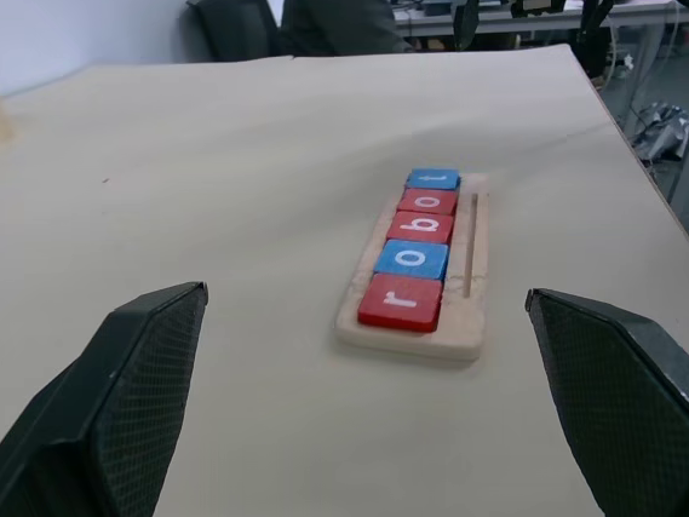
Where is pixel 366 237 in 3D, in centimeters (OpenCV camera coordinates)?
(1.3, -1.2, 28.3)

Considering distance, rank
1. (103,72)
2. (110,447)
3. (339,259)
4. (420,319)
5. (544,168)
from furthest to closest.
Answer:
(103,72) → (544,168) → (339,259) → (420,319) → (110,447)

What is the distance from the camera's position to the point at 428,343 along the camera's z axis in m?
0.185

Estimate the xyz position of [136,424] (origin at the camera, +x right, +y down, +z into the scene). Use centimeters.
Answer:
(-3.0, 2.4, 6.5)

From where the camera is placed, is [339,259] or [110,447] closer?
[110,447]

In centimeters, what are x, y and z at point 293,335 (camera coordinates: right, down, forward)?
(-2.3, 3.4, 20.9)

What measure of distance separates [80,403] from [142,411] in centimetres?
1.1

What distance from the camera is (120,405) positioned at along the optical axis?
0.062m

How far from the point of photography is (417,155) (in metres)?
0.375

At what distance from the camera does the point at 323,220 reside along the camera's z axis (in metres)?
0.298

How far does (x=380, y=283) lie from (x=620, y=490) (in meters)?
0.140

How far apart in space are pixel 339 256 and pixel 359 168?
0.117m

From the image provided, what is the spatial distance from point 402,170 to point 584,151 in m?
0.138

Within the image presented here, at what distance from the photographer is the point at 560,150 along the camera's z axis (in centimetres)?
36.3

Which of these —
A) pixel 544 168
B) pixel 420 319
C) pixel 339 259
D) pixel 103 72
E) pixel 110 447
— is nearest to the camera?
pixel 110 447

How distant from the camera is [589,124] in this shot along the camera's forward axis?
413 mm

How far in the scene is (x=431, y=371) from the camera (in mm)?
189

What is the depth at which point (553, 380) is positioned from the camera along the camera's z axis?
93 mm

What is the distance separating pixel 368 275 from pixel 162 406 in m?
0.153

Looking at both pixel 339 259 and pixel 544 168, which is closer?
pixel 339 259

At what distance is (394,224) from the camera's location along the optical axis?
255 mm
